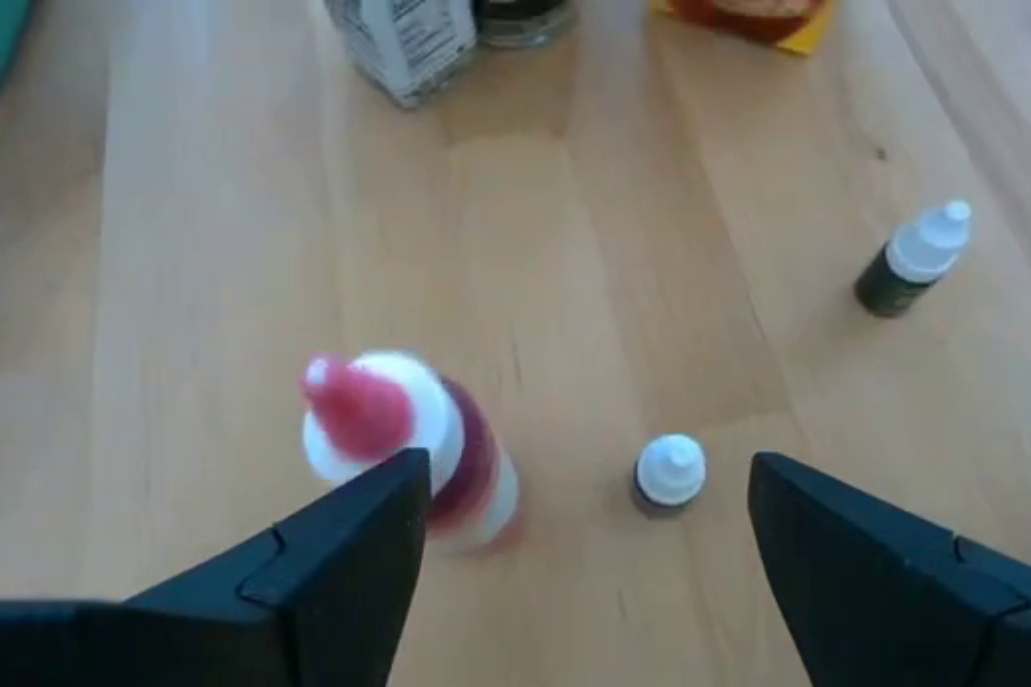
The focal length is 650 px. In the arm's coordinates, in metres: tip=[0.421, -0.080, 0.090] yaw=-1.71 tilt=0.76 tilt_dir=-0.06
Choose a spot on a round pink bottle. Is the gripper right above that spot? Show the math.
Round pink bottle: pixel (406, 440)
Spot straight below the gripper: (585, 553)
Offset right in the image ≈ -0.031 m
Offset up in the image ≈ 0.007 m
Image right, in the arm's axes = (cos(yaw), sin(yaw)) = (cos(-1.71), sin(-1.71)) = (-0.139, -0.990)
Image up, in the arm's axes = (-sin(yaw), cos(yaw)) = (0.990, -0.139)
Move = offset right × image right + offset up × image up = -0.031 × (-0.139, -0.990) + 0.007 × (0.990, -0.139) = (0.011, 0.030) m
New position = tip + move = (0.421, -0.080) + (0.011, 0.030) = (0.432, -0.050) m
Distance to move = √(0.011² + 0.030²) = 0.032 m
Lined up (within 0.02 m)? 0.032 ≥ 0.02, so no
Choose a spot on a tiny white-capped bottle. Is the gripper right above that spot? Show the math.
Tiny white-capped bottle: pixel (670, 470)
Spot straight below the gripper: (585, 553)
Offset right in the image ≈ 0.021 m
Offset up in the image ≈ 0.014 m
Image right, in the arm's axes = (cos(yaw), sin(yaw)) = (cos(-1.71), sin(-1.71)) = (-0.139, -0.990)
Image up, in the arm's axes = (-sin(yaw), cos(yaw)) = (0.990, -0.139)
Move = offset right × image right + offset up × image up = 0.021 × (-0.139, -0.990) + 0.014 × (0.990, -0.139) = (0.011, -0.023) m
New position = tip + move = (0.421, -0.080) + (0.011, -0.023) = (0.432, -0.103) m
Distance to move = √(0.011² + (-0.023)²) = 0.025 m
Lined up (within 0.02 m)? 0.025 ≥ 0.02, so no
